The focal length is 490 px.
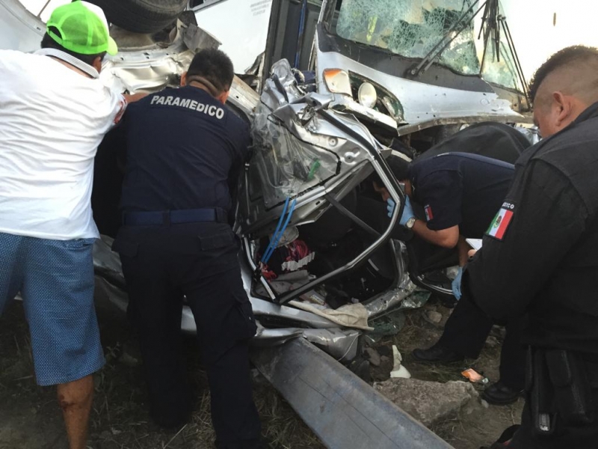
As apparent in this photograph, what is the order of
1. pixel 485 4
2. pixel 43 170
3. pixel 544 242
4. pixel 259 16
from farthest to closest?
pixel 259 16
pixel 485 4
pixel 43 170
pixel 544 242

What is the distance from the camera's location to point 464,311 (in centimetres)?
281

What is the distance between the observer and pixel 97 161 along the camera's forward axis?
2.37 m

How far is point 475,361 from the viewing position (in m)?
2.99

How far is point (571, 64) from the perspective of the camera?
4.83 feet

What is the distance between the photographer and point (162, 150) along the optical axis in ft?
6.75

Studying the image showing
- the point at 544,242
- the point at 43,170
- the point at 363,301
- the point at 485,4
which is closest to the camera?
the point at 544,242

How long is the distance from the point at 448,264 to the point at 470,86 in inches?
66.8

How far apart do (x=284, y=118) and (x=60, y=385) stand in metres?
1.48

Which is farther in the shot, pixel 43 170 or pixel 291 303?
pixel 291 303

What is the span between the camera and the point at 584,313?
1355mm

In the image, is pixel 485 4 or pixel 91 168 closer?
pixel 91 168

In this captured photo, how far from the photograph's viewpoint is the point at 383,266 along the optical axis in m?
3.19

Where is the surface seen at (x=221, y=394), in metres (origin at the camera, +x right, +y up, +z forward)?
(-0.32, -0.71, 2.04)

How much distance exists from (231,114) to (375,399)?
139 centimetres

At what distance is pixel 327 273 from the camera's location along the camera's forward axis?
8.64ft

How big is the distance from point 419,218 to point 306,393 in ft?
3.88

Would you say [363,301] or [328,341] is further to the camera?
[363,301]

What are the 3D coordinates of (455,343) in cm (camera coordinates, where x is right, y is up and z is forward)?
(91, -70, 284)

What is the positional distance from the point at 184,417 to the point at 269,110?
5.18 feet

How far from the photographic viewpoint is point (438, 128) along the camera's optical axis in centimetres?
393

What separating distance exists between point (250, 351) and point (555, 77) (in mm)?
1851

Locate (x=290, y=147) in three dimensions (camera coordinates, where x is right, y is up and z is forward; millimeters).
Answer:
(-41, 373, 2348)
